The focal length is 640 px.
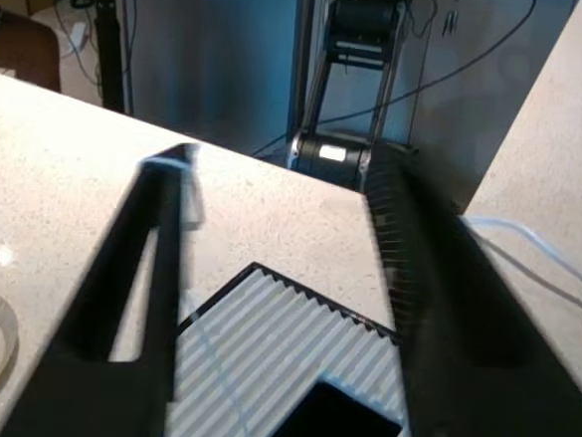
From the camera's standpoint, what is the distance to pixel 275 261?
1.609 feet

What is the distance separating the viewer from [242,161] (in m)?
0.597

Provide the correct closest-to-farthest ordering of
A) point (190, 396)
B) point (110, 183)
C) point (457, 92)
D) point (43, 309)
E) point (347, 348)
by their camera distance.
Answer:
point (190, 396)
point (347, 348)
point (43, 309)
point (110, 183)
point (457, 92)

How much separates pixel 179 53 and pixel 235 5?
0.873 ft

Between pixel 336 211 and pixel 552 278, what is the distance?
16.9 cm

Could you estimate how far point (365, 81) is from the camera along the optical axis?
4.976 ft

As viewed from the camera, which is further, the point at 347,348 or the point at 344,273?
the point at 344,273

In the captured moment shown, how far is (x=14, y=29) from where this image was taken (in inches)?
59.34

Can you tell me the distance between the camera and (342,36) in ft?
4.420

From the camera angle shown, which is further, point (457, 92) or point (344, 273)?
point (457, 92)

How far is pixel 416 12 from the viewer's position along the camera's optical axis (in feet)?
4.776

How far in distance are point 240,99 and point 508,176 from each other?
4.525 ft

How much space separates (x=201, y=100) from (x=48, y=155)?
142.6cm

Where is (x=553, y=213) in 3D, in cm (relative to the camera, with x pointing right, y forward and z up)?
(22.2, 56.9, 0.5)

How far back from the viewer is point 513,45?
1.471 meters

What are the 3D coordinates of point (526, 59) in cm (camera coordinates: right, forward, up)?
(52.8, 148.2, 35.9)

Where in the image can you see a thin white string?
[234,398]

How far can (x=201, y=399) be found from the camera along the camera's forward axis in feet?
0.662
